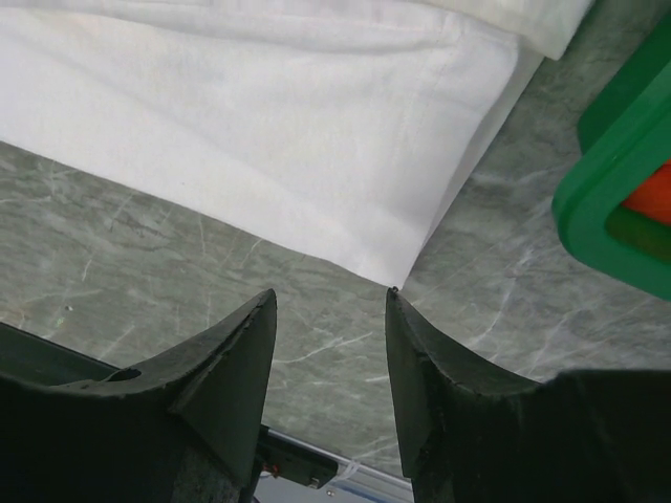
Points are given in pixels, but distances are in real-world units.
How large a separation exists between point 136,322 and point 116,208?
116 millimetres

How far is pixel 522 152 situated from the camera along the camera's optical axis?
16.6 centimetres

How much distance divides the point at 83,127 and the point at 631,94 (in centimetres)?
23.3

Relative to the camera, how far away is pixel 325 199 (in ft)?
0.66

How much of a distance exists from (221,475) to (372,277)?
0.14 metres

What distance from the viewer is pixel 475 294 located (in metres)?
0.22

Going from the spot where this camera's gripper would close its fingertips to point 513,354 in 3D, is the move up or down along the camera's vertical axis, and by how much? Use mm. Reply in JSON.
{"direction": "down", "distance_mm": 45}

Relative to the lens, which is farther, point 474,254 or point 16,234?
point 16,234

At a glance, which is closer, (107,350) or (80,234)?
(80,234)

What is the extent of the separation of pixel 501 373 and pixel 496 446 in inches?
1.25

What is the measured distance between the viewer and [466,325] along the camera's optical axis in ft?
0.79

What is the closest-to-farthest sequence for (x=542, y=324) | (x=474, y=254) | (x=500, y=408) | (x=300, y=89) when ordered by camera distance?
(x=500, y=408) < (x=300, y=89) < (x=474, y=254) < (x=542, y=324)

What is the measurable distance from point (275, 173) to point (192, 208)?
0.06 metres

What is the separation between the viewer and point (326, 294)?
9.77 inches

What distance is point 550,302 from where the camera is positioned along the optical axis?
0.702 feet

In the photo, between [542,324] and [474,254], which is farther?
[542,324]

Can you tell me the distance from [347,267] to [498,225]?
3.04 inches

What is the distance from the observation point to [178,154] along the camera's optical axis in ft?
0.67

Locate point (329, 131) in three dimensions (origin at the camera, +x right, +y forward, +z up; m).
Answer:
(-0.006, 0.177, 0.051)

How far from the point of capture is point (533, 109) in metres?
0.15

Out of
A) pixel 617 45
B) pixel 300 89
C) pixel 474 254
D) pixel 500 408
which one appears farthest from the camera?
pixel 474 254

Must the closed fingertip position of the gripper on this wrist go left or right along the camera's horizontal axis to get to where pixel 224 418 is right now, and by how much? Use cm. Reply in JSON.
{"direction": "left", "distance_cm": 2.0}

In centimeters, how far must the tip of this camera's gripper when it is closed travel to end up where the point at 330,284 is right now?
9.2

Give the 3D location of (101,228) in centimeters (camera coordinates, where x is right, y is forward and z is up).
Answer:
(-15.1, 25.4, 1.3)

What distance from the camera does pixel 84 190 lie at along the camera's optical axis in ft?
0.77

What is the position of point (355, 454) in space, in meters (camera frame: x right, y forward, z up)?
(0.011, 0.388, -0.194)

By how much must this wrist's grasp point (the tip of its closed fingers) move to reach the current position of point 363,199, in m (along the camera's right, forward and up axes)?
(0.014, 0.047, 0.042)
